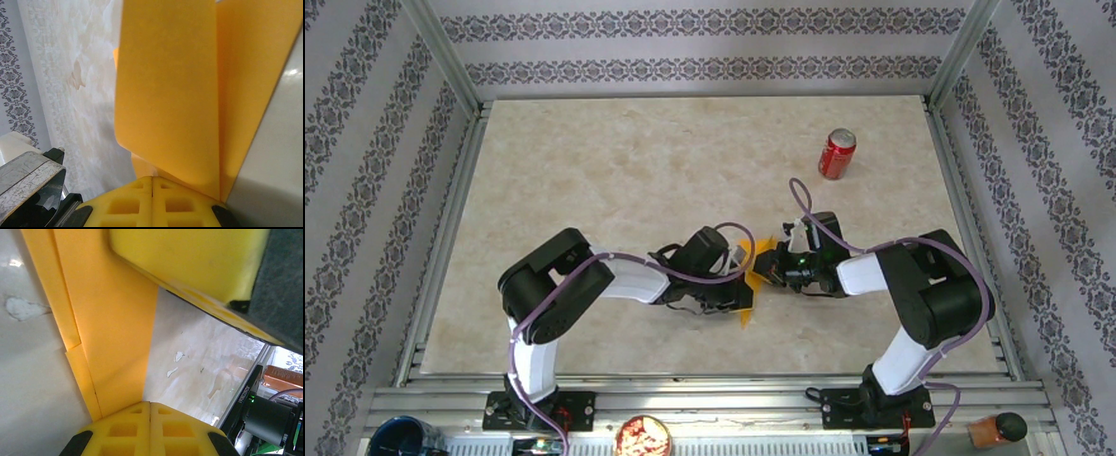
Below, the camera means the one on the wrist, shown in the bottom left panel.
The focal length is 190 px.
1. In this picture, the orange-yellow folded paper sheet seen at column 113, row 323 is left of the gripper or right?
left
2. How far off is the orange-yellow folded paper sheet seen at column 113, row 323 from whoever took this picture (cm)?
about 6.7 centimetres
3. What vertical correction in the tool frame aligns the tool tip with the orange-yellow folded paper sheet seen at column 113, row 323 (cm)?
4.9 centimetres up
